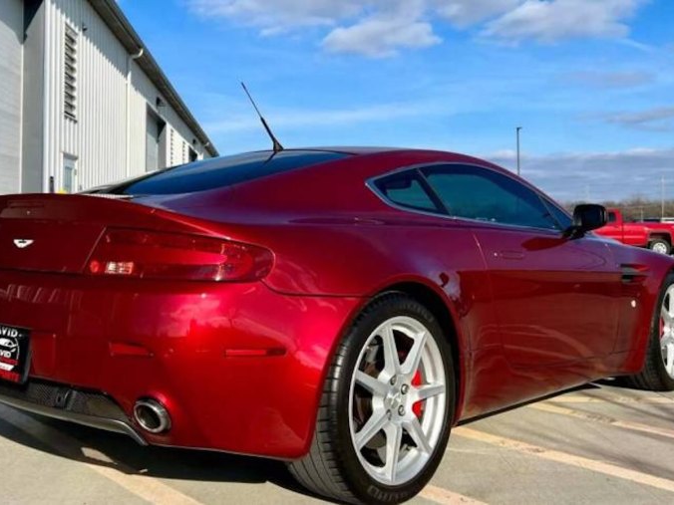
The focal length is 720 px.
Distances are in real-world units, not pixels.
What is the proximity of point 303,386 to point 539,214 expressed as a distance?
2.25 meters

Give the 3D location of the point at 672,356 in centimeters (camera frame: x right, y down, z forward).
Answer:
(233, 72, 507)

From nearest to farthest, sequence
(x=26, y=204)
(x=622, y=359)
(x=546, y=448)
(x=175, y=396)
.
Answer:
1. (x=175, y=396)
2. (x=26, y=204)
3. (x=546, y=448)
4. (x=622, y=359)

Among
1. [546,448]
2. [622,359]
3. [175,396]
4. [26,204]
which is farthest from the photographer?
[622,359]

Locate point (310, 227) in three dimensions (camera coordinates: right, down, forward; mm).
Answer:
(-102, -96, 2766)

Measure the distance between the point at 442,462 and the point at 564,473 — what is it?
1.81 ft

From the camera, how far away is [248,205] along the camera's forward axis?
2.76 metres

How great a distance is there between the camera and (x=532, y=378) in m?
3.71

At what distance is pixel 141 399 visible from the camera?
246 centimetres

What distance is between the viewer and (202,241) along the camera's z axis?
252 cm

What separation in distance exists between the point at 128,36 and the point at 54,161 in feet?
20.7

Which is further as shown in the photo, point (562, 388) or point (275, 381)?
point (562, 388)

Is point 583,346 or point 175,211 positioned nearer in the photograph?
point 175,211

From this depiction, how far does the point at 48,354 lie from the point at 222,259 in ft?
2.48

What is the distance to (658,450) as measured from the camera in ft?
12.1

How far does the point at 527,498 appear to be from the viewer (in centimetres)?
299

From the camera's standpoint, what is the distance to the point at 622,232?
956 inches

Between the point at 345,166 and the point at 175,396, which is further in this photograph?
the point at 345,166

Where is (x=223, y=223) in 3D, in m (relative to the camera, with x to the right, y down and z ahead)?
(-0.41, -0.10, 2.57)

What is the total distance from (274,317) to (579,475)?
172 cm

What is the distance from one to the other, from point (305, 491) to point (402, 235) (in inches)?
44.8

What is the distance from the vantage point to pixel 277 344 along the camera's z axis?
2.50 metres

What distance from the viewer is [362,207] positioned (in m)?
3.09
